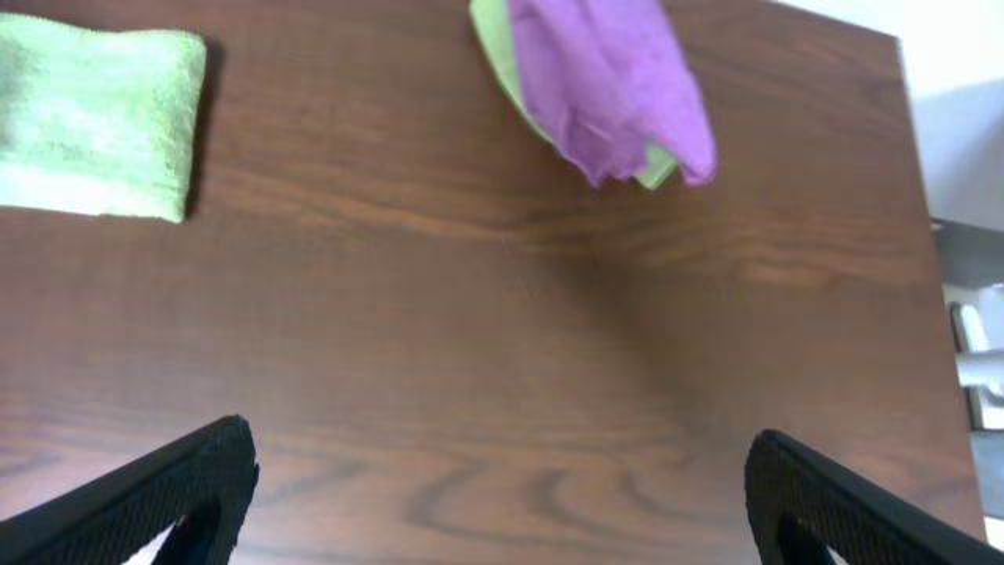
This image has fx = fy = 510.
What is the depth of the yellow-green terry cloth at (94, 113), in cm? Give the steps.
Physical size ≈ 13.2 cm
Opposite edges: (84, 212), (103, 32)
Size in the image = √((103 − 84)² + (212 − 32)²) = 181 px
Depth = focal length × physical size / size in the image = 510 × 13.2 / 181 = 37.2 cm
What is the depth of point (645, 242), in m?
0.476
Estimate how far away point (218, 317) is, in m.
0.366
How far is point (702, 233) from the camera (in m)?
0.495
